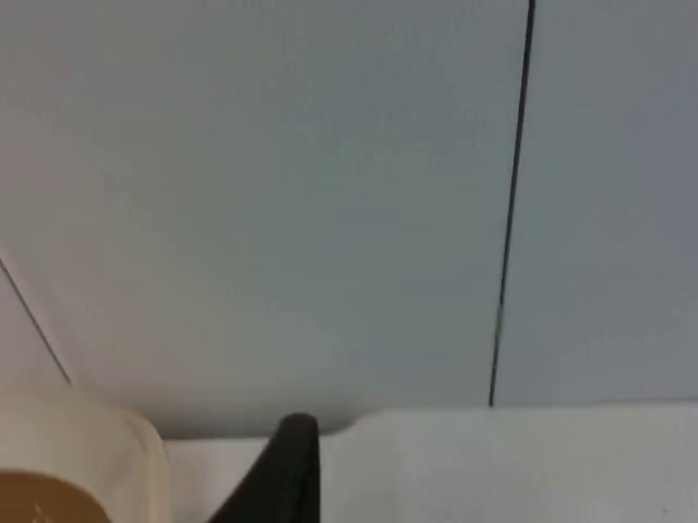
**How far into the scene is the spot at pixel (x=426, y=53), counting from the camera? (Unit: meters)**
0.394 meters

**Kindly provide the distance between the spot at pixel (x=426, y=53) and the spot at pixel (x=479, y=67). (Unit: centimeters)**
3.2 centimeters

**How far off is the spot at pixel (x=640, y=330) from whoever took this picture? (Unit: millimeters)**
552 millimeters

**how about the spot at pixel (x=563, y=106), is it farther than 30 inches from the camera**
no

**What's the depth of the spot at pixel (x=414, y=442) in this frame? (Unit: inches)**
24.2 inches

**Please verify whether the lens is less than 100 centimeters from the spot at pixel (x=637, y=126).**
yes

